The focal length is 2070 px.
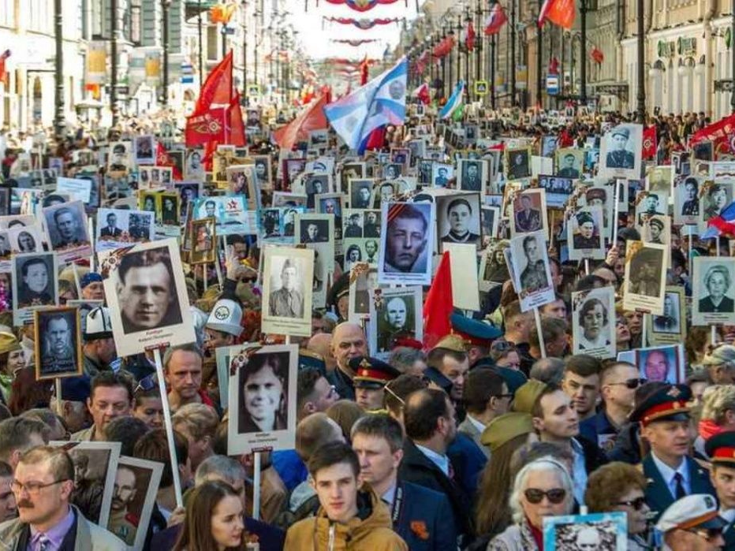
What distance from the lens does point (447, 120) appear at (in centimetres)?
5415

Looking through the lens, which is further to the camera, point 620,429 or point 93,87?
point 93,87

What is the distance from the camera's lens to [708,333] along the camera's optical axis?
12.9 metres

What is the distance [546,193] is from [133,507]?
13204 millimetres

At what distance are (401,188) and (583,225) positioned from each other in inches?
208

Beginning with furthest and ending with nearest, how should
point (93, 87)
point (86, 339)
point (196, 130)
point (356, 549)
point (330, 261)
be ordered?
point (93, 87) > point (196, 130) > point (330, 261) > point (86, 339) > point (356, 549)

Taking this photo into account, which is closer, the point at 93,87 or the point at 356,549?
the point at 356,549

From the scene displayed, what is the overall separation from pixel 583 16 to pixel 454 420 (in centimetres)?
4838

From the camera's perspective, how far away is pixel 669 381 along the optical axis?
35.3 ft

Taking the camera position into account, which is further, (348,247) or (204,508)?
(348,247)

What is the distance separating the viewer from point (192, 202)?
795 inches

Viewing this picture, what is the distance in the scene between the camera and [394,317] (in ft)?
41.7

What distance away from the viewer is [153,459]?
8.46 metres

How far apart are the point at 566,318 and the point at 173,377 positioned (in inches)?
166

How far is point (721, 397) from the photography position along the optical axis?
8.90m

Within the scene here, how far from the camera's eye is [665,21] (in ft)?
227

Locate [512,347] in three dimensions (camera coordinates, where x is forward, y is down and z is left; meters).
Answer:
(11.57, 0.40, -0.81)

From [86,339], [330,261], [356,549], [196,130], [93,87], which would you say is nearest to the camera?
[356,549]

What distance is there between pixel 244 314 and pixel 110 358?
3.44 feet

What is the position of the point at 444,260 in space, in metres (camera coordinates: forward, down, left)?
(13.34, -0.10, -0.49)

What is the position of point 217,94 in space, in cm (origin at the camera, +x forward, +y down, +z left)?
(3366, -294, 244)

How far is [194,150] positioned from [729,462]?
23880mm

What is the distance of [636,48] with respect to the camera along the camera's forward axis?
239 feet
